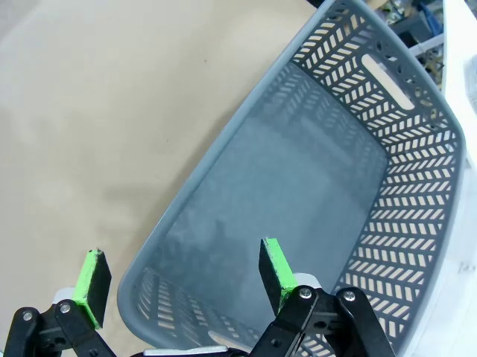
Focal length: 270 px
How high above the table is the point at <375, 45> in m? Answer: Approx. 0.099 meters
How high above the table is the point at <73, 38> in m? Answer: Approx. 0.000 meters
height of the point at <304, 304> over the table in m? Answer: Approx. 0.166 meters
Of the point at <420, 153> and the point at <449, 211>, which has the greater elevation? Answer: The point at <449, 211>
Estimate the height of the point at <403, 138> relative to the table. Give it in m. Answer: Approx. 0.043 meters
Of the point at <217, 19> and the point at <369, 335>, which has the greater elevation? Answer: The point at <369, 335>
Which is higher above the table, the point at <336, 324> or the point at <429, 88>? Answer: The point at <336, 324>
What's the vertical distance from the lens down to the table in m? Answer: Approx. 0.245 meters
